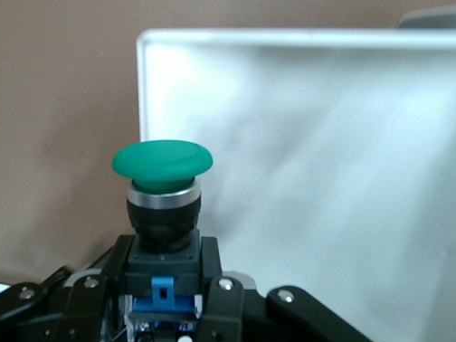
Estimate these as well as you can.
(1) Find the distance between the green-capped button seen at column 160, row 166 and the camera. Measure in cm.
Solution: 12.4 cm
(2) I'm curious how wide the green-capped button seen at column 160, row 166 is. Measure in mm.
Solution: 36 mm
